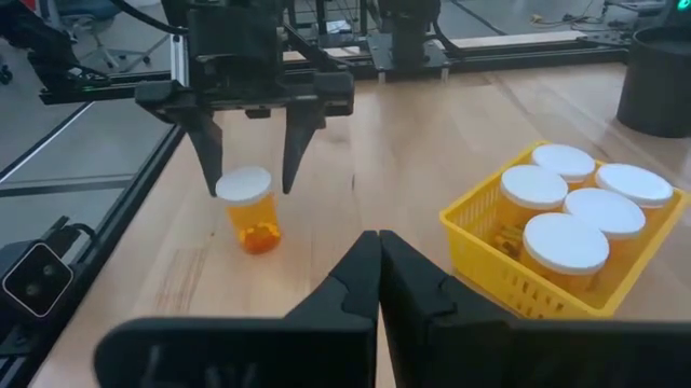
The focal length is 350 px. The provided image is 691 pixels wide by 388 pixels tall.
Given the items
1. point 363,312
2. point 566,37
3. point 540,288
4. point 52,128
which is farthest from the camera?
point 52,128

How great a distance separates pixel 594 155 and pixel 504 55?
302mm

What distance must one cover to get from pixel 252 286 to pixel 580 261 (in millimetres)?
234

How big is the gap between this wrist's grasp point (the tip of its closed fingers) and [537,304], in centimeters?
17.4

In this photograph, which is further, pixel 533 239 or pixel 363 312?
pixel 533 239

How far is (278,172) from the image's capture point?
0.413m

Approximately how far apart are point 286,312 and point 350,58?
0.501 metres

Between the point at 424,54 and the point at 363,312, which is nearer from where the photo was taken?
the point at 363,312

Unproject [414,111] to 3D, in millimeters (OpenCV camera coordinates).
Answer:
(102, -119, 511)

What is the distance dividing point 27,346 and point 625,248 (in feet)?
1.358

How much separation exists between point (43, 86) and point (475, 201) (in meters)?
0.733

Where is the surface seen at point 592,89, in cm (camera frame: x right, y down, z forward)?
(38.0, -15.8, 53.1)

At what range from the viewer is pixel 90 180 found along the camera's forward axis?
1.871 m

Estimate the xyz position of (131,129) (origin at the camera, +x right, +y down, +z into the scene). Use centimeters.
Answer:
(-141.2, -42.1, 231.0)

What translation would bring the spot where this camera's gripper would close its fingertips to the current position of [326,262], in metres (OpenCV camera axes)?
(-0.026, 0.042, 0.195)

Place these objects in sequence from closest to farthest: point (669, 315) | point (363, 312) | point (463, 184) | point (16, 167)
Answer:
1. point (363, 312)
2. point (669, 315)
3. point (463, 184)
4. point (16, 167)

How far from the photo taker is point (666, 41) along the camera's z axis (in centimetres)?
42.0

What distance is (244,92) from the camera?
11.64 inches

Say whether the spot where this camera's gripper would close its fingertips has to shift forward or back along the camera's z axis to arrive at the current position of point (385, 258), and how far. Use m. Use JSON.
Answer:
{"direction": "back", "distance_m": 0.023}

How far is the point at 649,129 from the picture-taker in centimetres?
42.1

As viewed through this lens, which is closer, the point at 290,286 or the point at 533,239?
the point at 533,239

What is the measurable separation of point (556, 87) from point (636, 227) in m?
0.404

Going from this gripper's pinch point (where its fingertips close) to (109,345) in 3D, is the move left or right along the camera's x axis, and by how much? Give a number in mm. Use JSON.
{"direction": "left", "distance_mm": 34}

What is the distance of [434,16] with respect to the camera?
556 millimetres

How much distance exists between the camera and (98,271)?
0.313m

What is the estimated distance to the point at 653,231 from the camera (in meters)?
0.248

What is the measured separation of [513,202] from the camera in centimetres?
26.1
